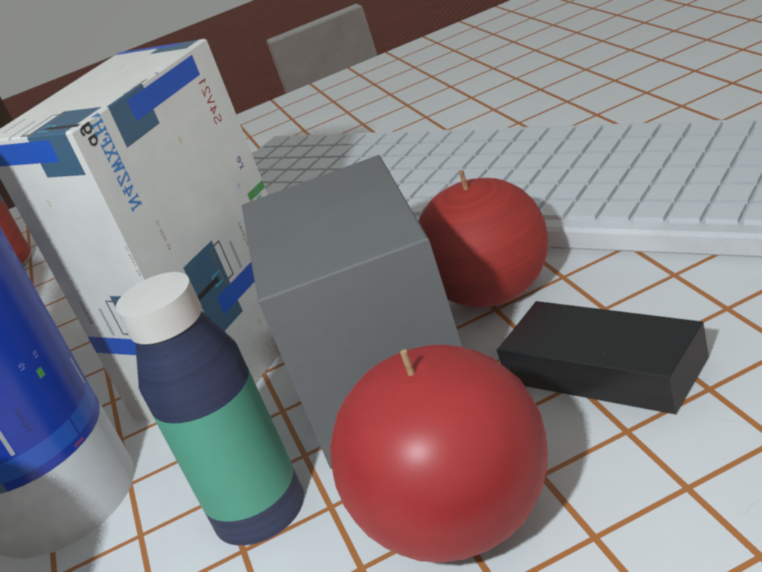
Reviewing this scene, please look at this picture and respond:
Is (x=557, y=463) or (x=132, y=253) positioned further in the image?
(x=132, y=253)

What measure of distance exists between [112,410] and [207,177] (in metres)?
0.149

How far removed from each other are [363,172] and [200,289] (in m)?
0.099

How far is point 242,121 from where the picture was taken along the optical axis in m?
0.892

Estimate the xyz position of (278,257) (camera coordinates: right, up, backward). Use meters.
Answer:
(-0.045, 0.012, -0.417)

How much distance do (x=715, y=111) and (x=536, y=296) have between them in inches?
8.53

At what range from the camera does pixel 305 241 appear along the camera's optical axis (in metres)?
0.422

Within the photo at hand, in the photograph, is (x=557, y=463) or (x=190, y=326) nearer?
(x=190, y=326)

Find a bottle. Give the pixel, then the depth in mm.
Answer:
[210,412], 375 mm

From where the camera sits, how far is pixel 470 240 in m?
0.470

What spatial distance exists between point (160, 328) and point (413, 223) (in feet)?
0.378

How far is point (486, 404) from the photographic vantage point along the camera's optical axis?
33.6cm

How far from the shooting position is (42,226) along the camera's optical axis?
453 millimetres

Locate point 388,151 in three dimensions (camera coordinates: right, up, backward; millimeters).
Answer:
(5, 96, -688)

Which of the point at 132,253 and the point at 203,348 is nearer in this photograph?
the point at 203,348

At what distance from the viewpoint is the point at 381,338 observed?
409mm

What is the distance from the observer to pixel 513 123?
2.312 feet

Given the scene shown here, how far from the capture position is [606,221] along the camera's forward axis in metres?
0.520
